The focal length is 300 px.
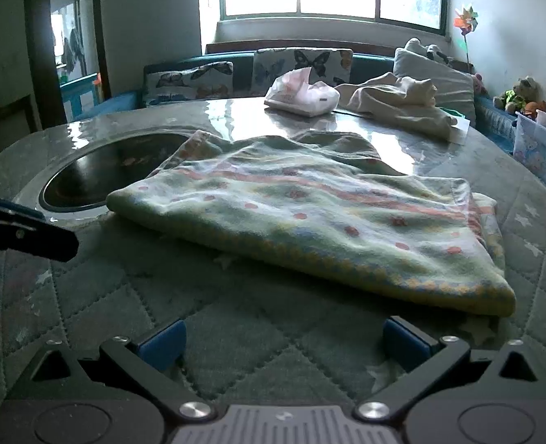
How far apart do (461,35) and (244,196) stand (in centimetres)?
284.6

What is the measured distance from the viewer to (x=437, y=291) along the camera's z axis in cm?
14.8

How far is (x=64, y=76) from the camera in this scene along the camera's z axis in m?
2.90

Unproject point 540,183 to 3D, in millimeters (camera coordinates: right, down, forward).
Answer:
(384, -66, 309)

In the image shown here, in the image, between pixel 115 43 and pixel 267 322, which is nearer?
pixel 267 322

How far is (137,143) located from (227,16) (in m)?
2.56

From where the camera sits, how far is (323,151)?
11.99 inches

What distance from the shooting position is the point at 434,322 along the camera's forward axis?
0.492ft

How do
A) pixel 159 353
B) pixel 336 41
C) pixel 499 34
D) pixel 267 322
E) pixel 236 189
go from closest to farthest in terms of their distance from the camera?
1. pixel 159 353
2. pixel 267 322
3. pixel 236 189
4. pixel 499 34
5. pixel 336 41

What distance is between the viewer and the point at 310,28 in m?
2.21

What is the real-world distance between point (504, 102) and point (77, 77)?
4.62 metres

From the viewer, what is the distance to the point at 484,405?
0.04 metres

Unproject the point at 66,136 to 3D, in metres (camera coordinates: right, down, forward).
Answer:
(-0.469, -0.203, 0.557)

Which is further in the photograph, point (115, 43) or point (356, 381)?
point (115, 43)

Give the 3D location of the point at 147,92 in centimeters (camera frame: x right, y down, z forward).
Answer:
(-83.3, -87.6, 177.7)

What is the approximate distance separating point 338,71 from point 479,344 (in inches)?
74.10

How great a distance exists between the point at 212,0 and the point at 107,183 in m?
2.45

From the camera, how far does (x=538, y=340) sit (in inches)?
4.98

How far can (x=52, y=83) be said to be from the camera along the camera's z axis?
2049mm

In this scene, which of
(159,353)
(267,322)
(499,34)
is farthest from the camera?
(499,34)

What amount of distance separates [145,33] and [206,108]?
180.9 centimetres

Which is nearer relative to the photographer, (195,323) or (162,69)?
(195,323)

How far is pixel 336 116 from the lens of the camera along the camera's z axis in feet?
1.64
